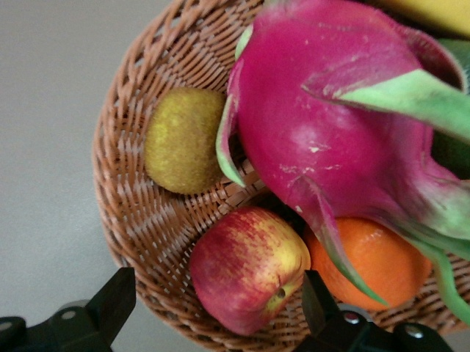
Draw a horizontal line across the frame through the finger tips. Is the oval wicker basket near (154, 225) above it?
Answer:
Yep.
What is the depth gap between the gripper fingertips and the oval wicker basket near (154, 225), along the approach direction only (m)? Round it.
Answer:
Estimated 0.03 metres.
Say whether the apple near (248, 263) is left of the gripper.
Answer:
nope
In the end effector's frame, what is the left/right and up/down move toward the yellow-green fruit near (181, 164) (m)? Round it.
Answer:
Move 0.02 metres left and 0.07 metres up.
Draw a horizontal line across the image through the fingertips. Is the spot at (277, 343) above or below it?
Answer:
In the image, the spot at (277, 343) is below the fingertips.
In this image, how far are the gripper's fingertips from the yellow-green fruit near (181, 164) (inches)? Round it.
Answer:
I'd put it at 3 inches.
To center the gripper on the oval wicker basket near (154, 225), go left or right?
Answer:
I'm going with left.
